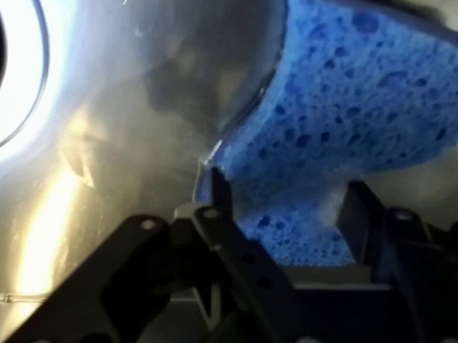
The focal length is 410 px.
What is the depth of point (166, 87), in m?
0.150
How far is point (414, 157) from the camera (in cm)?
15.5
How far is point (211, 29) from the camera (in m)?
0.138
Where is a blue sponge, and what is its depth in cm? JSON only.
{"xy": [386, 83], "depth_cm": 13.6}
